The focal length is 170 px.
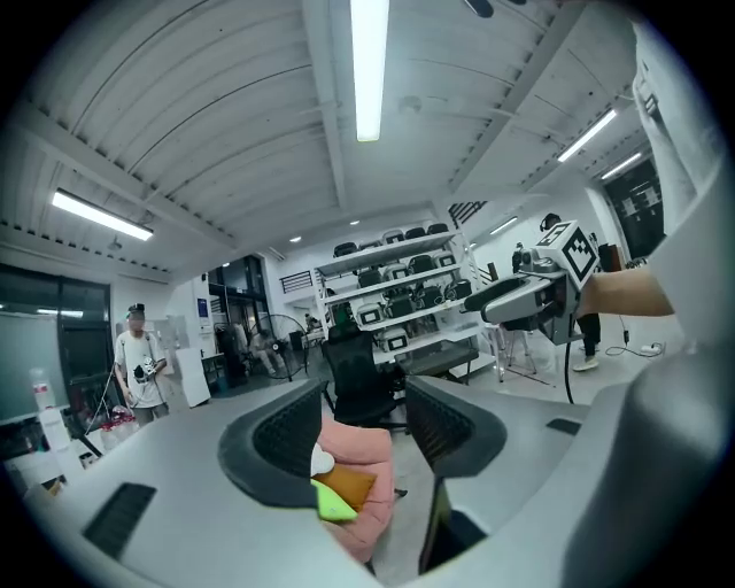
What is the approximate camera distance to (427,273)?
189.2 centimetres

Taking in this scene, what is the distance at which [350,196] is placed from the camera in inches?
96.17

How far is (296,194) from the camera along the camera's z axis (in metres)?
1.987

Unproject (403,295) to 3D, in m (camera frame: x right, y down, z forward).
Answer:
(0.478, 0.025, 2.023)

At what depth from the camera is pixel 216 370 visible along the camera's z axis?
9.953 ft

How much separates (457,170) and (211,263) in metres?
4.385

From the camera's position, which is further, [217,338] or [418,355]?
[217,338]

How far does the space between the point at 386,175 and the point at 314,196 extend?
1035mm

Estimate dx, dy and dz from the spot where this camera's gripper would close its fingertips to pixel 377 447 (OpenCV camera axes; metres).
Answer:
(0.059, 0.697, 0.566)

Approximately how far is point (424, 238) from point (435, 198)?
3.800 feet

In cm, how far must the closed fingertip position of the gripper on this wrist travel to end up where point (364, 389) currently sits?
167.7

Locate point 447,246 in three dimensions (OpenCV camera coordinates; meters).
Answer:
(1.247, -0.707, 2.375)

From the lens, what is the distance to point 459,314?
2.015 meters

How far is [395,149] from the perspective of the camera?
1655 millimetres

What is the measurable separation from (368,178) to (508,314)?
2470 mm

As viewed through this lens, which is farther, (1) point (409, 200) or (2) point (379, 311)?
(1) point (409, 200)

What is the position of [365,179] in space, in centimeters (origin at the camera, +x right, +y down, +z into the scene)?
(3.1, -155.1, 209.5)

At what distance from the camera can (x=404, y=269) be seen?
216.7cm

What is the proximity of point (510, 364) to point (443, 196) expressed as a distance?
8.878ft

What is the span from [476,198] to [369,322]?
2962 millimetres

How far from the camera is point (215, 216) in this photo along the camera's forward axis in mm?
1745

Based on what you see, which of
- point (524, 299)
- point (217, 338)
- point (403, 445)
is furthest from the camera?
point (217, 338)

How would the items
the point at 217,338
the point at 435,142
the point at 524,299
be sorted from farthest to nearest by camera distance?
the point at 217,338
the point at 435,142
the point at 524,299

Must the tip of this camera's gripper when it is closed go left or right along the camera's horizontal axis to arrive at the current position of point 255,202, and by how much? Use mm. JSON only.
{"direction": "left", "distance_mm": 1386}

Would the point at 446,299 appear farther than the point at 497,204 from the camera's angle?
No

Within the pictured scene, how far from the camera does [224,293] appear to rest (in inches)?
172.69

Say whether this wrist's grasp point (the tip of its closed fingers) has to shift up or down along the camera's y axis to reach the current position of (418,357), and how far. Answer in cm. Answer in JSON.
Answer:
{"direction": "down", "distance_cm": 54.5}
